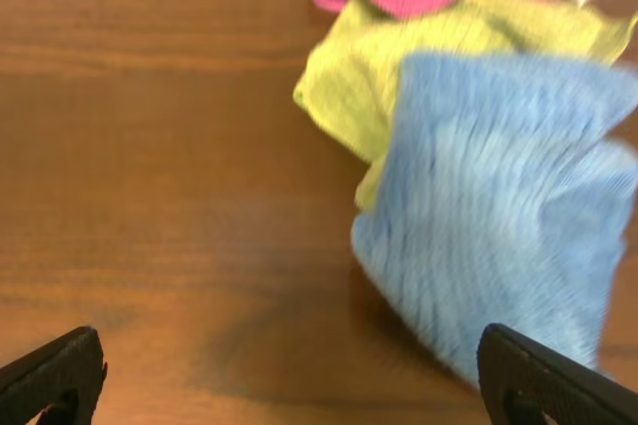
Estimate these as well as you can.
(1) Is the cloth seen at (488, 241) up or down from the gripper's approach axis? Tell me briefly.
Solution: Move the gripper down.
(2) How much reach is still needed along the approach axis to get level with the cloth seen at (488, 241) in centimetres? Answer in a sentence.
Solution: The approach depth from the fingertips to the cloth seen at (488, 241) is about 11.2 centimeters.
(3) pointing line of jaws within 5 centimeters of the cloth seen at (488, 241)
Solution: No
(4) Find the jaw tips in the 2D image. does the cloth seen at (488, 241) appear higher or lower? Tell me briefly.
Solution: In the 2D image, the cloth seen at (488, 241) appears higher than the jaw tips.
